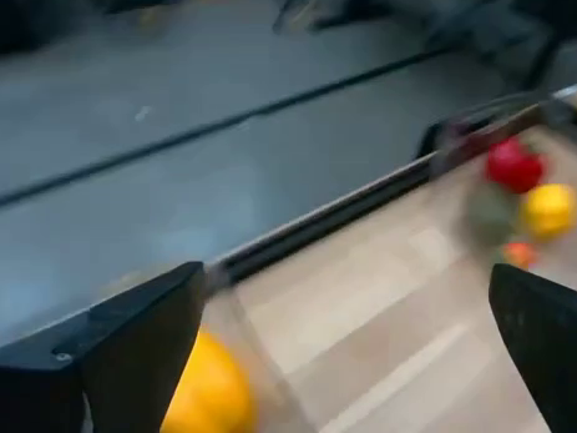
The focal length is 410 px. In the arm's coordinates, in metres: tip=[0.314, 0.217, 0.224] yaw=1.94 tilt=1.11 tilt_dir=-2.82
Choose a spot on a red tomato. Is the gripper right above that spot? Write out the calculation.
Red tomato: pixel (515, 165)
Where the gripper would land: below the image
Error right in the image ≈ 0.235 m
Error up in the image ≈ 0.292 m
Image right, in the arm's axes = (cos(yaw), sin(yaw)) = (cos(1.94), sin(1.94)) = (-0.361, 0.933)
Image up, in the arm's axes = (-sin(yaw), cos(yaw)) = (-0.933, -0.361)
Move = error right × image right + error up × image up = 0.235 × (-0.361, 0.933) + 0.292 × (-0.933, -0.361) = (-0.357, 0.114) m
New position = tip + move = (0.314, 0.217) + (-0.357, 0.114) = (-0.043, 0.331) m
Length of the move = √((-0.357)² + 0.114²) = 0.375 m
Lined up (within 0.02 m)? 0.375 ≥ 0.02, so no
